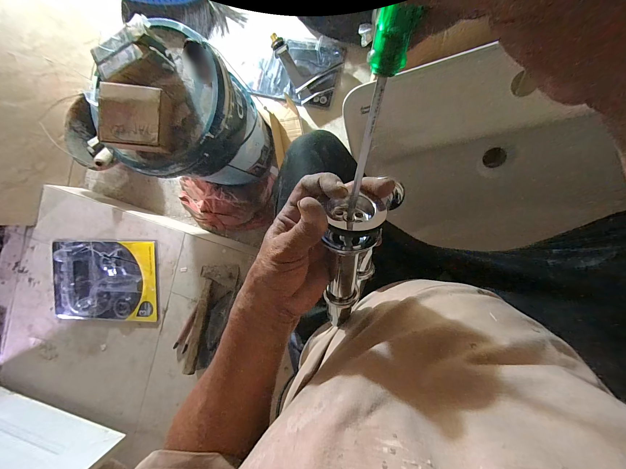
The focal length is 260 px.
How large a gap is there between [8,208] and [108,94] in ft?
2.396

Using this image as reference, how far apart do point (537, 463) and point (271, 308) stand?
0.670 ft

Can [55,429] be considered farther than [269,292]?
Yes

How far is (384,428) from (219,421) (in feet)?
0.567

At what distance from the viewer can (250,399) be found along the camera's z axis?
0.267 metres

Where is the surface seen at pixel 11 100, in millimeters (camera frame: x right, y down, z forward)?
(-924, -410, 811)

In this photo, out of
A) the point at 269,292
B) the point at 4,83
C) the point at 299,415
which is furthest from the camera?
the point at 4,83

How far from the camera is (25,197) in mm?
890

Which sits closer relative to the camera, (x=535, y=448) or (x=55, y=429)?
(x=535, y=448)

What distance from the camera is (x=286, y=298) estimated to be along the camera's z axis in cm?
25.6

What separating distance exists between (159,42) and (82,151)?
60.0 cm

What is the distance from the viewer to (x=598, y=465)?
13.8cm

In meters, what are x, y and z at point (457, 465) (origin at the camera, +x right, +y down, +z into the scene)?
(0.087, 0.139, 0.159)

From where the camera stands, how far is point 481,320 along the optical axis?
0.861ft

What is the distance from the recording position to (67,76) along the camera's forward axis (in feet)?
2.934

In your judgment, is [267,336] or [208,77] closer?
[267,336]

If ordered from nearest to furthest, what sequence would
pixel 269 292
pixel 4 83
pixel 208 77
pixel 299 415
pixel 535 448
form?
pixel 535 448 → pixel 299 415 → pixel 269 292 → pixel 208 77 → pixel 4 83

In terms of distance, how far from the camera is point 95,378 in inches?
35.34

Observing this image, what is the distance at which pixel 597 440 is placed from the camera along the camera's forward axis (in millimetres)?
151

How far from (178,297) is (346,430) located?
2.635 ft

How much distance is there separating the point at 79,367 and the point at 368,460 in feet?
3.900

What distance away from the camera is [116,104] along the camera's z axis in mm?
504

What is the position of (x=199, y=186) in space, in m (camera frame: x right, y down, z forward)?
(-0.398, -0.168, 0.931)
